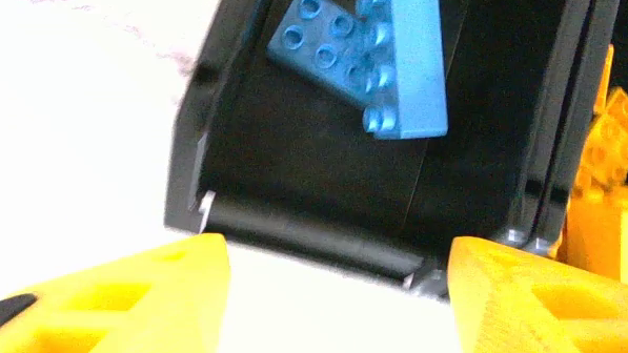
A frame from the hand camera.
Which vertical line of a 3x3 composition grid lies farther from the tipped blue brick at <409, 53>: right or left?
Answer: Left.
Poking the tipped blue brick at <409, 53> so it moves away from the image's vertical centre line: right or left side?
Answer: Left.
